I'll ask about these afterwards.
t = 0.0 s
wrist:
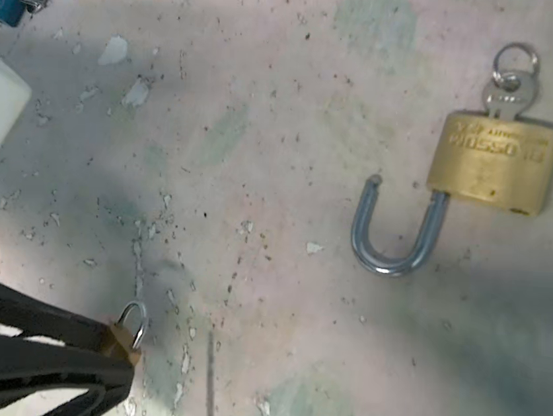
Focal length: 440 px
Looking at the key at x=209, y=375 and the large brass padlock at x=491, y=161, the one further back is the key.
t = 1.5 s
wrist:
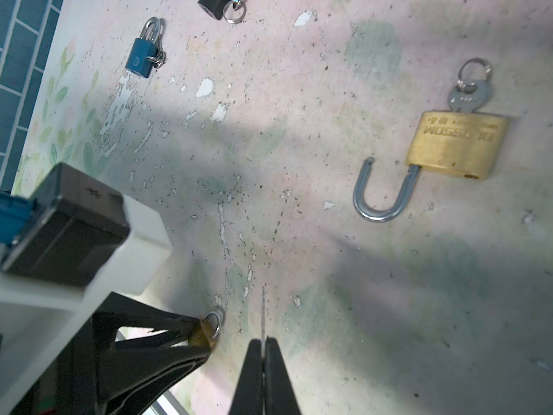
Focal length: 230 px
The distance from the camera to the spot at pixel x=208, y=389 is 17.3 centimetres.
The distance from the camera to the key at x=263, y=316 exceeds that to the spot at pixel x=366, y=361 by 3.1 centimetres.
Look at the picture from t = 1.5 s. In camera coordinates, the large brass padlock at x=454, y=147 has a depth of 12.2 centimetres.
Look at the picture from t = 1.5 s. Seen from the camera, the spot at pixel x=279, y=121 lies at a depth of 18.1 centimetres.
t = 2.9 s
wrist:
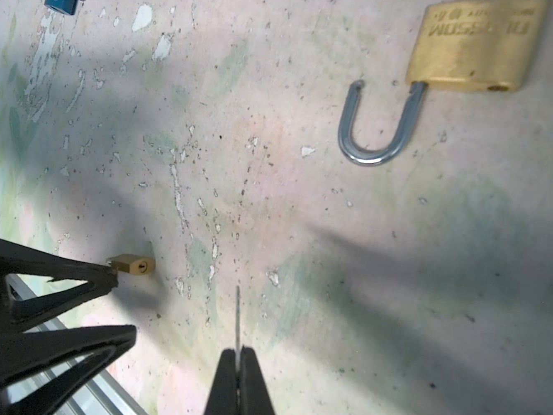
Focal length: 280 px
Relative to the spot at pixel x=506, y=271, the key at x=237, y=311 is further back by 4.3 centimetres.
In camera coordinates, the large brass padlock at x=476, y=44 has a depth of 10.9 centimetres.
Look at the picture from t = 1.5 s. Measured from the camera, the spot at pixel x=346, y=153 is 15.5 centimetres away.
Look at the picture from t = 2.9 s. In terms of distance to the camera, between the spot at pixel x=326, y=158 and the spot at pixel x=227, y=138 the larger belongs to the spot at pixel x=227, y=138.
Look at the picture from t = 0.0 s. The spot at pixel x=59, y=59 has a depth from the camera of 26.6 centimetres.
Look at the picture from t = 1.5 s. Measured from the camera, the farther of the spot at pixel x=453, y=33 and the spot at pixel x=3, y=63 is the spot at pixel x=3, y=63.
